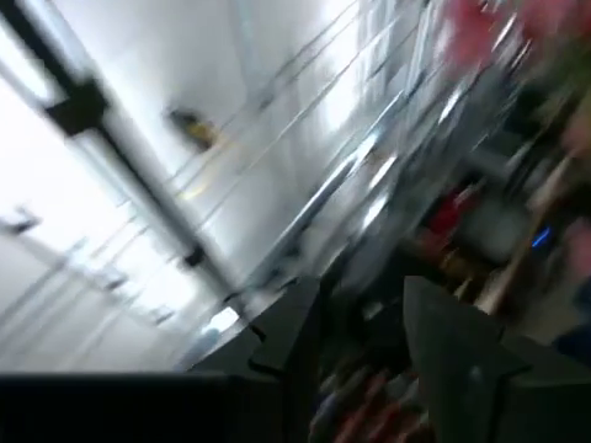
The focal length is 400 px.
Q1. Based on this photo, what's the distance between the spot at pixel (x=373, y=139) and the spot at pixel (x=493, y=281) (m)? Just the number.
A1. 2.39

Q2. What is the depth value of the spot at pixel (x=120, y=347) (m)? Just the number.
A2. 3.34

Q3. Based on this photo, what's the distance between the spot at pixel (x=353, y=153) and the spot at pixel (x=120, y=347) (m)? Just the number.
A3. 2.99

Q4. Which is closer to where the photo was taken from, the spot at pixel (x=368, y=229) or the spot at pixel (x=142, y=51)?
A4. spot at pixel (x=142, y=51)

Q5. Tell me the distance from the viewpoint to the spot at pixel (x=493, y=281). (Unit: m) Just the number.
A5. 2.48

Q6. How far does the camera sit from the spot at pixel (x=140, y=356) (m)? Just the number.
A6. 3.62

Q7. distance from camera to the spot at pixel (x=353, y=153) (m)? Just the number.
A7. 4.45

